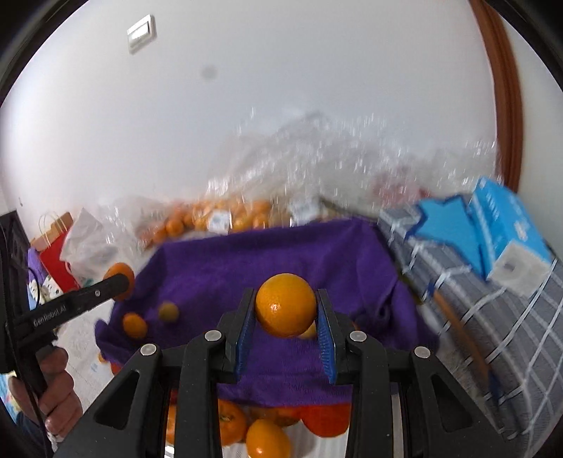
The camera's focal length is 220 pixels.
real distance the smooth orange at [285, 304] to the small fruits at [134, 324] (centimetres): 21.6
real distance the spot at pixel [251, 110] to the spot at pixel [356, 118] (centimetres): 20.1
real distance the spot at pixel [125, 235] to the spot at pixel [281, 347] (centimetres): 32.2
